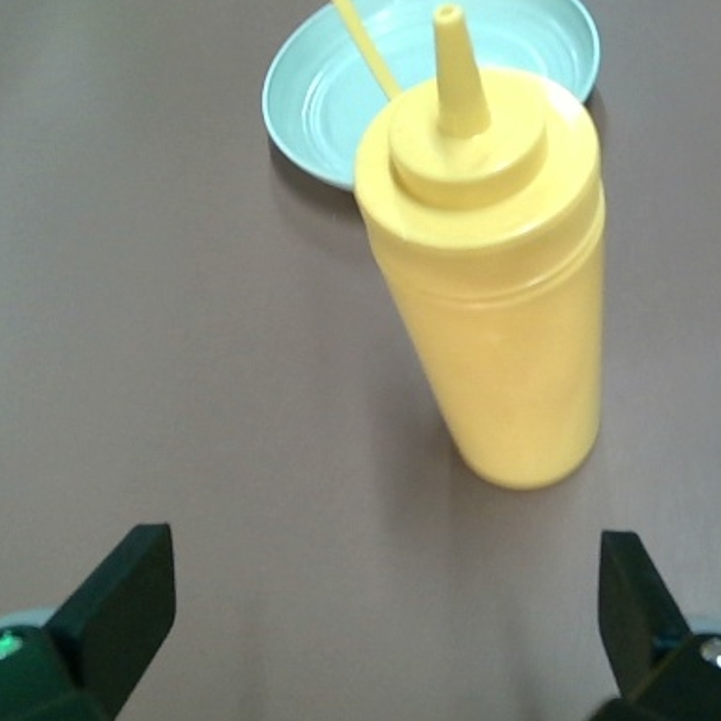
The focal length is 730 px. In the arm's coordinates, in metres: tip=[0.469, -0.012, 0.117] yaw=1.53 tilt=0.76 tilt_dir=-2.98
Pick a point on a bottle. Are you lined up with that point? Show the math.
Bottle: at (493, 283)
Where the gripper would land, going straight down: (472, 642)
Error right in the image ~ 0.029 m
Error up in the image ~ 0.050 m
Image right, in the arm's axes = (cos(yaw), sin(yaw)) = (cos(1.53), sin(1.53)) = (0.041, 0.999)
Image up, in the arm's axes = (-sin(yaw), cos(yaw)) = (-0.999, 0.041)
Move = error right * image right + error up * image up = 0.029 * (0.041, 0.999) + 0.050 * (-0.999, 0.041) = (-0.049, 0.031) m
Goal = tip + move = (0.469, -0.012) + (-0.049, 0.031) = (0.420, 0.019) m
Distance to move = sqrt((-0.049)**2 + 0.031**2) = 0.058 m
Lined up (within 0.02 m)? 0.058 >= 0.02, so no
